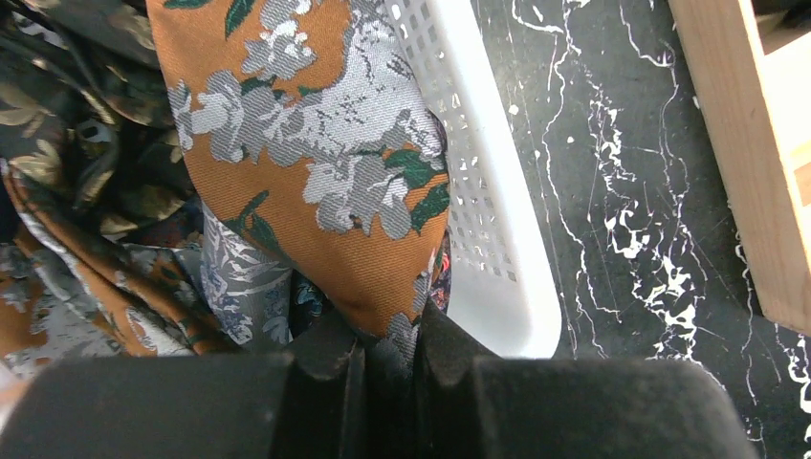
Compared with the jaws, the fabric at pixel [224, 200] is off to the left.
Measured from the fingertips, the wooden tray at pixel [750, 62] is 0.277 metres away.
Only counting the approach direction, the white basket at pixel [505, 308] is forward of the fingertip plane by 0.032 metres.
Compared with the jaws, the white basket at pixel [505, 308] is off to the right.
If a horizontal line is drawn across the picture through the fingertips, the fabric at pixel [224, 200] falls above it.
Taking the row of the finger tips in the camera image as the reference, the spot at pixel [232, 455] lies below it.
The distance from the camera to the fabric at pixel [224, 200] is 0.085 metres.
